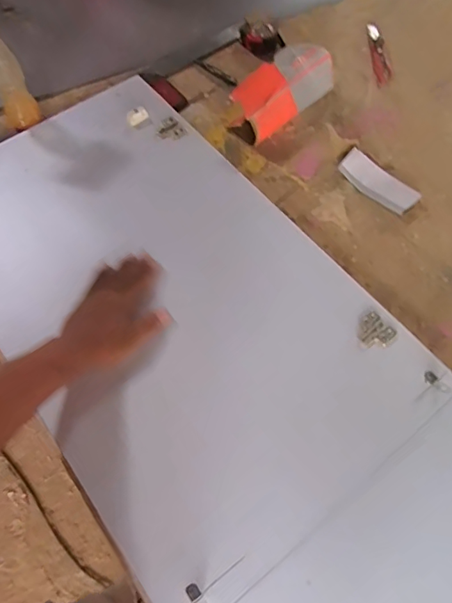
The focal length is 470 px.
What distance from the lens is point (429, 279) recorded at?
734 mm

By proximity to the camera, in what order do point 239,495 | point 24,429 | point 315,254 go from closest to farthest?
point 239,495, point 315,254, point 24,429

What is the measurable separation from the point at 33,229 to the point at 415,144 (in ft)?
2.307

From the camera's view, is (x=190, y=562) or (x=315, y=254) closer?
(x=190, y=562)

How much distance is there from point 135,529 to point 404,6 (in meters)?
1.169

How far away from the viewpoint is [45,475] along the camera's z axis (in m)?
1.426

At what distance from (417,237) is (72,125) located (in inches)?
25.05

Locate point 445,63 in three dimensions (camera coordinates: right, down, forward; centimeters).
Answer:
(46.1, -50.0, 97.9)

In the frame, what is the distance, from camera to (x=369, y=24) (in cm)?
100.8

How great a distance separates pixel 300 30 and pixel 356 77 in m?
0.189

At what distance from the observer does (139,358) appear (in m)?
0.645

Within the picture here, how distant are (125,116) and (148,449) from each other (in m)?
0.581

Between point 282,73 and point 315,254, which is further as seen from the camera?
point 282,73

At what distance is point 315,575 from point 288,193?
56.7cm

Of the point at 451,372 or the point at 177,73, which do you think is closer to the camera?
the point at 451,372

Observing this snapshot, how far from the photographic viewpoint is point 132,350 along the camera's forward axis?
64.7 centimetres

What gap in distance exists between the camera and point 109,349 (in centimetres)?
63.9

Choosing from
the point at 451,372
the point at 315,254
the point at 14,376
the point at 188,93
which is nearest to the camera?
the point at 14,376

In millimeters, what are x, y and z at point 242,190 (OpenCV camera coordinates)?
(28, -189, 795)

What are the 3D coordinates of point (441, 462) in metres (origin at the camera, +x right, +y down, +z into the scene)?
(0.267, 0.200, 0.580)

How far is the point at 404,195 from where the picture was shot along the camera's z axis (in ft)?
2.588

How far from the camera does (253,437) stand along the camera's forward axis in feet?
1.990

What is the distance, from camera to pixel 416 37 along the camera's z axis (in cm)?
100.5
